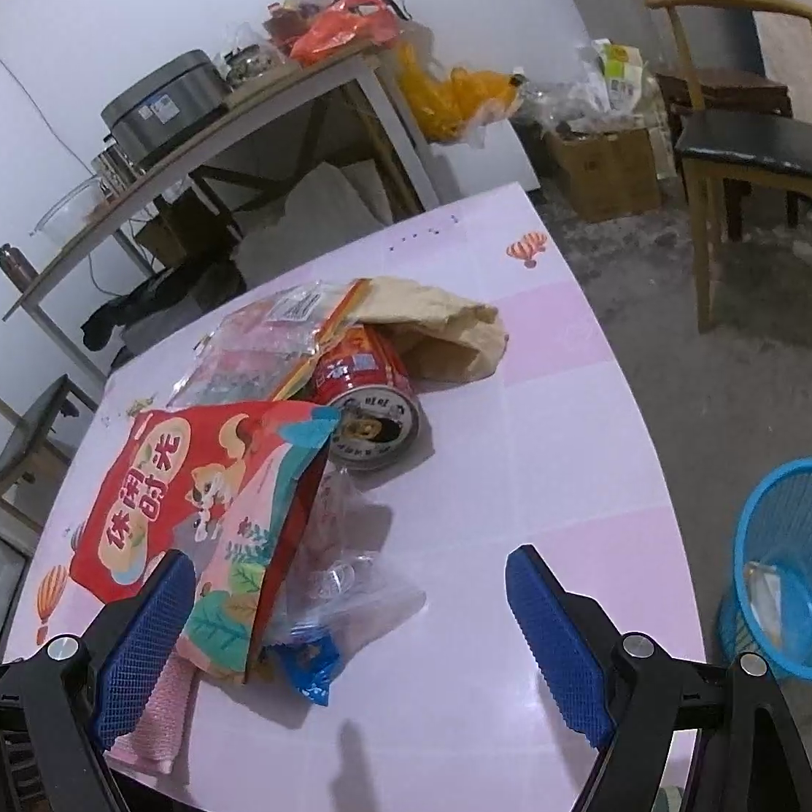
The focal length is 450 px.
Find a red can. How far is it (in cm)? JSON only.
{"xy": [362, 379], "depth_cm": 23.3}
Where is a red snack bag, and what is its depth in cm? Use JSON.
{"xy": [220, 484], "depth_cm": 21.8}
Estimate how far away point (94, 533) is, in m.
0.264
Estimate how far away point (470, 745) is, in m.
0.144
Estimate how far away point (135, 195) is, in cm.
76.5
